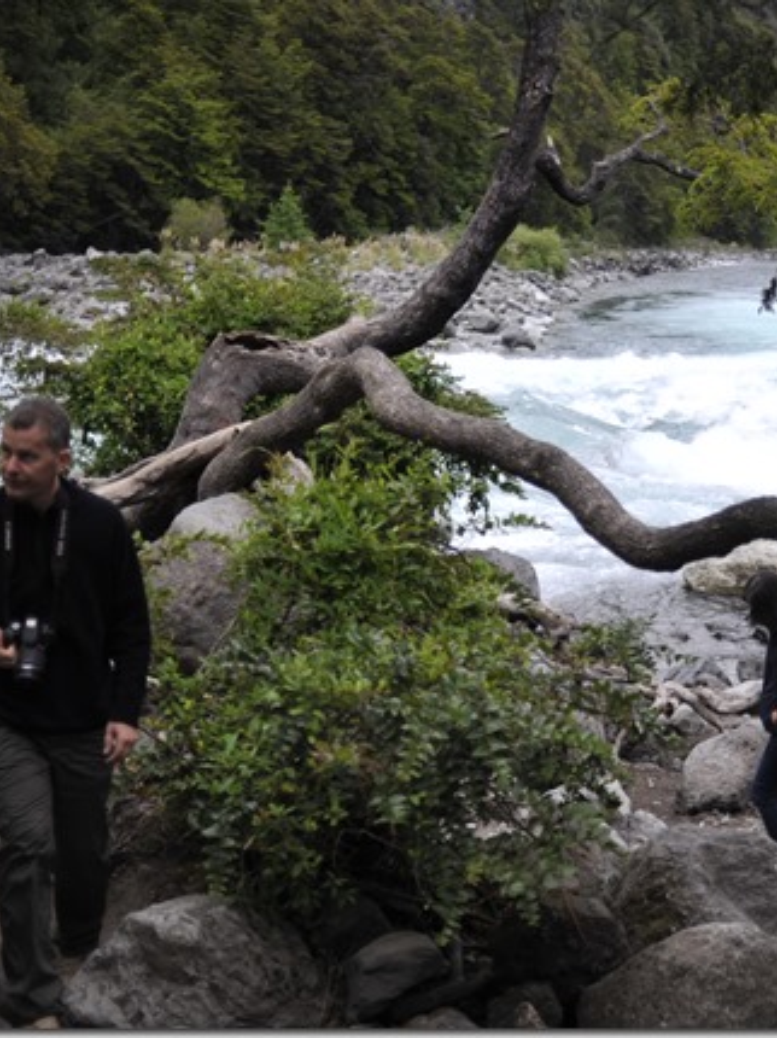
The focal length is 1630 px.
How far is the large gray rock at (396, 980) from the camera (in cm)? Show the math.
Edge pixels: (346, 1012), (444, 952)
Physical span ≈ 32.9 cm
Span in the image = √((444 − 346)² + (1012 − 952)²) = 115 px
Depth = focal length × physical span ÷ span in the image = 1630 × 32.9 ÷ 115 = 466.3 cm
